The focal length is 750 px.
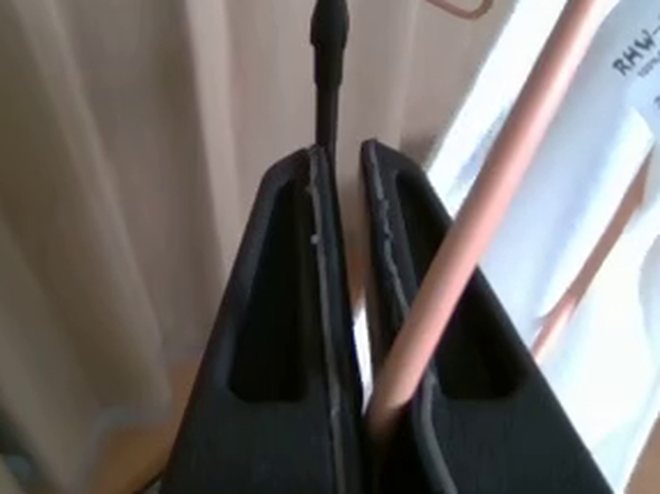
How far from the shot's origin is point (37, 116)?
2.643 ft

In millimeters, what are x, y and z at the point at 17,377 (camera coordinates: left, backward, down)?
(442, -1034, 185)

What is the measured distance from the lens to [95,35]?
0.812 metres

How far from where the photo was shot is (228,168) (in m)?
1.086

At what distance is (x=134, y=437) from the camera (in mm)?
1305

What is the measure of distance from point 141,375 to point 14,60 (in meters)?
0.675

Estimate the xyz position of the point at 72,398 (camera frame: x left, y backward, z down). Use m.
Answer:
(0.423, -1.208, 0.249)

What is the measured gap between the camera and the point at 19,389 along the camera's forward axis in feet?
3.440

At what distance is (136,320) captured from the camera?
119.3cm

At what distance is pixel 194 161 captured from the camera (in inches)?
40.65

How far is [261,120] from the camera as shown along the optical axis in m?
1.122

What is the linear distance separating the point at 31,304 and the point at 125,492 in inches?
15.52

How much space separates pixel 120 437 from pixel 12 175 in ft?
1.953

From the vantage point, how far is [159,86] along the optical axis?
909mm

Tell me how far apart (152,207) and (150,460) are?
46.2 centimetres

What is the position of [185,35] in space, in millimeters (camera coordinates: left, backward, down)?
(171, -854, -248)
